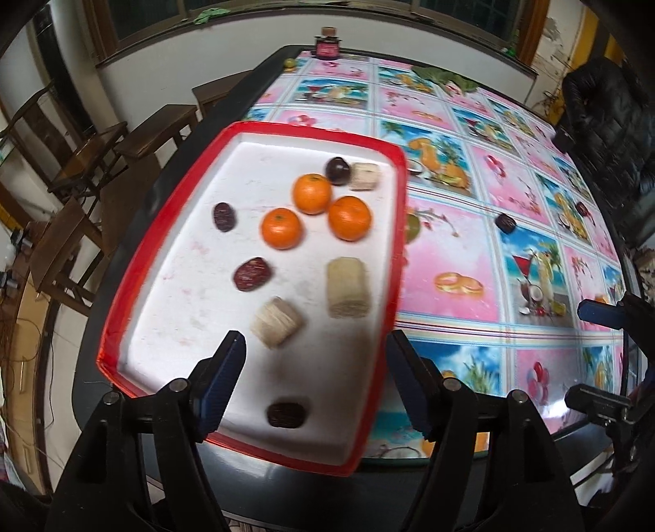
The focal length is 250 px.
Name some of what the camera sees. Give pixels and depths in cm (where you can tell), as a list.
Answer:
- green fruit (290, 62): 40.8 cm
- red-rimmed white tray (164, 229): 19.9 cm
- dark date (506, 223): 22.0 cm
- dark jacket (606, 123)
- small jar (328, 45)
- table (471, 254): 21.6 cm

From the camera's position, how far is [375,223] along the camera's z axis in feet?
0.73

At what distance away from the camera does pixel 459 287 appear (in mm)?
200

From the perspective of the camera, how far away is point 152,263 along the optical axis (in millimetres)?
191

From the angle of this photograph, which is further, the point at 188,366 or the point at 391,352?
the point at 188,366

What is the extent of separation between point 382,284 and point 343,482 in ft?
0.51

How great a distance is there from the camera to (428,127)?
0.31 m

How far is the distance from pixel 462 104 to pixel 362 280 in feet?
1.63

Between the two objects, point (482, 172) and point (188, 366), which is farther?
point (482, 172)

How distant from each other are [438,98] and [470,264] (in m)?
0.39

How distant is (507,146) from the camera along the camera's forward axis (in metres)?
0.32

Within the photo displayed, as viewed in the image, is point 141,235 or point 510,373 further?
point 141,235

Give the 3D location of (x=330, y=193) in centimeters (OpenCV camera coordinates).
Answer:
(1.3, -6.4, 21.0)

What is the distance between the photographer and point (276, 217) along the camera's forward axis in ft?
0.62

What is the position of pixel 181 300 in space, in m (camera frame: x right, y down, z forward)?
(-0.110, 0.026, 0.187)

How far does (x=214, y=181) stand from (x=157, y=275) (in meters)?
0.12

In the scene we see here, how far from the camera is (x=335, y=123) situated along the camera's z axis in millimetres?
306

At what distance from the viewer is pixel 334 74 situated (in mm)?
403
